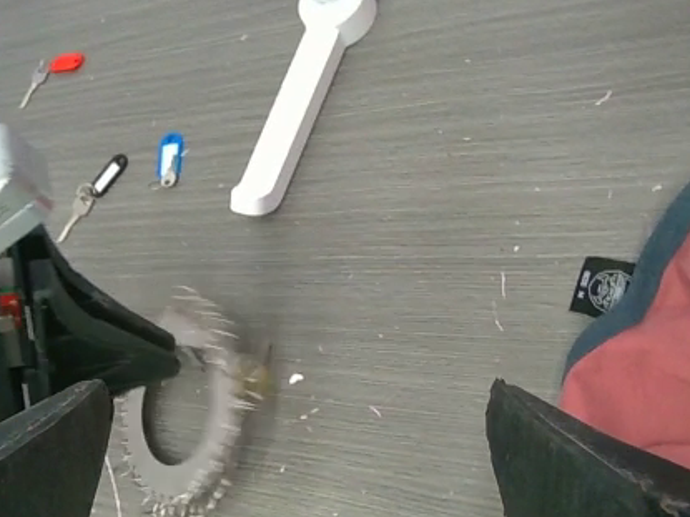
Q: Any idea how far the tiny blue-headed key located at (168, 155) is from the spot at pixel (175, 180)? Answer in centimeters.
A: They're about 2.7 cm apart.
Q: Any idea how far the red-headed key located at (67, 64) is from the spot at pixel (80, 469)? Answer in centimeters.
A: They're about 66.0 cm apart.
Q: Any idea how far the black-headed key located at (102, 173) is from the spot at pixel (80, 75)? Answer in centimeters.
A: They're about 14.1 cm apart.
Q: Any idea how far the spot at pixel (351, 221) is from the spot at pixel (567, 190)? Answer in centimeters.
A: They're about 14.7 cm apart.
